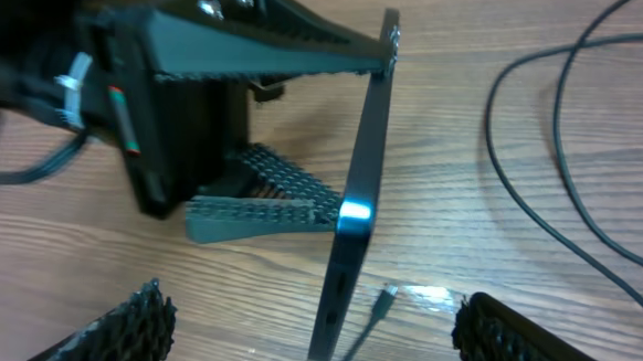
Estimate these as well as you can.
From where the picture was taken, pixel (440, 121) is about 33 centimetres away.
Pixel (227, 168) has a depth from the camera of 20 centimetres.
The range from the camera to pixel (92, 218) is 39 centimetres.
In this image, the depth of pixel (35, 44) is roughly 15 centimetres.
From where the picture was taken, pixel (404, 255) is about 30 centimetres away.
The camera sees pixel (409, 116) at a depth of 34 centimetres.
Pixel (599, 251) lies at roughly 27 centimetres from the camera.
